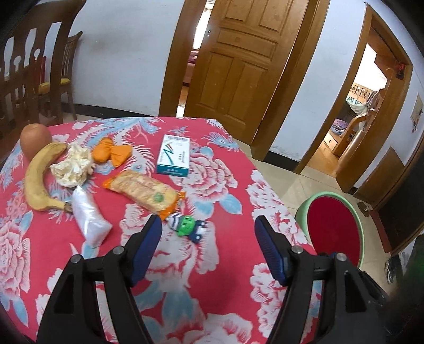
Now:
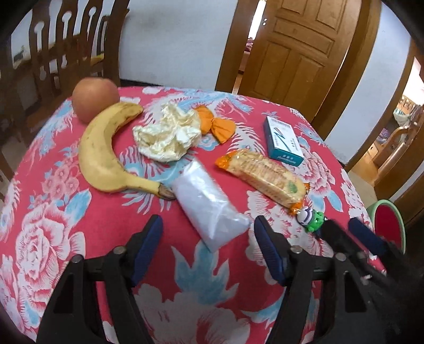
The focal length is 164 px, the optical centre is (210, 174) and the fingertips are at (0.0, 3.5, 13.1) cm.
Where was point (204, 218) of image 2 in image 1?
[80, 223]
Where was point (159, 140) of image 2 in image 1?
[67, 172]
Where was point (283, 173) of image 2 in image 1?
[153, 186]
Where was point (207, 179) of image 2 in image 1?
[85, 198]
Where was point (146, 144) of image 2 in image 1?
[61, 175]
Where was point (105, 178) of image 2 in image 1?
[36, 202]
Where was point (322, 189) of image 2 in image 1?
[214, 194]
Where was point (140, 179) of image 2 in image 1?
[55, 201]
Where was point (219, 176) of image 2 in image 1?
[105, 195]
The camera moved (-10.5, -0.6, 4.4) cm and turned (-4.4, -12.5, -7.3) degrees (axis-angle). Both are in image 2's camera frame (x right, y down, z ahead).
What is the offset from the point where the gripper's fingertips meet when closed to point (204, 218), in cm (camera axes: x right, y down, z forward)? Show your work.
Same point in image 1: (80, 223)
Lens distortion: too large to triangulate
Depth ~ 11.3 cm
Right of the camera = (x - centre x) * depth / focal length = (204 - 210) * 11.3 / 164 = -0.4 cm
Down from the camera = (y - centre y) * depth / focal length = (218 - 174) * 11.3 / 164 = 3.0 cm
Offset = (right, down, depth) - fingertips = (-0.4, 3.0, 11.3) - (0.0, 3.5, 13.1) = (-0.4, -0.5, -1.8) cm
Would closing now pinch that exact spot? yes
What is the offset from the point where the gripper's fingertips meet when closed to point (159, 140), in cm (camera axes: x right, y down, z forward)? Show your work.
Same point in image 1: (67, 172)
Lens distortion: too large to triangulate
Depth ~ 14.7 cm
Right of the camera ~ -4.8 cm
Down from the camera ~ -3.3 cm
Offset = (right, down, depth) - fingertips = (-4.8, -3.3, 14.7) - (0.0, 3.5, 13.1) = (-4.8, -6.8, 1.6) cm
Would closing now pinch that exact spot? no
